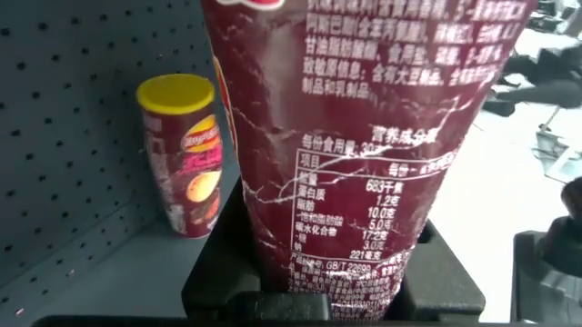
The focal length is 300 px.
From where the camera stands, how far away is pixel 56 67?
256mm

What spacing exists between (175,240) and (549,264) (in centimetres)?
53.7

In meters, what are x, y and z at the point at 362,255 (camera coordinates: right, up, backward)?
(0.014, -0.018, -0.063)

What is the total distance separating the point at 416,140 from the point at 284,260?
0.128 feet

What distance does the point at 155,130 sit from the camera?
0.30m

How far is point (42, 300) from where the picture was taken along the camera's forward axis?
315 mm

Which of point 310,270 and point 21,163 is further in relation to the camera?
point 21,163

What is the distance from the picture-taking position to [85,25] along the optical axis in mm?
265

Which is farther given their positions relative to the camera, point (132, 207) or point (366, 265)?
point (132, 207)

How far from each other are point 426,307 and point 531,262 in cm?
51.8

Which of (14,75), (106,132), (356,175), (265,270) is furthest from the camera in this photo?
(106,132)

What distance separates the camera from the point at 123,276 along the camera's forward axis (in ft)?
1.16

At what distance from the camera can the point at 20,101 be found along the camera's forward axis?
242 millimetres

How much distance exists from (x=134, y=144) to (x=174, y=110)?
3.97 inches

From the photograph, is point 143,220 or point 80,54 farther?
point 143,220

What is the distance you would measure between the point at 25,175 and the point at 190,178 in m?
0.14

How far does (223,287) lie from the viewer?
0.07 metres

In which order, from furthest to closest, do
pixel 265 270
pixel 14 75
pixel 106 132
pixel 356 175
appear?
1. pixel 106 132
2. pixel 14 75
3. pixel 265 270
4. pixel 356 175

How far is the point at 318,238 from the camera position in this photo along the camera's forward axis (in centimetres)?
6.2

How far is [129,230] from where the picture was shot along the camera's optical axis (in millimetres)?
387

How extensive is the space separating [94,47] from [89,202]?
16.1cm

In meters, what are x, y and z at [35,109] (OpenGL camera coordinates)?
(-0.218, 0.049, -0.252)

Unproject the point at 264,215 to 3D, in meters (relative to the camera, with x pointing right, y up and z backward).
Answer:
(-0.006, -0.010, -0.064)
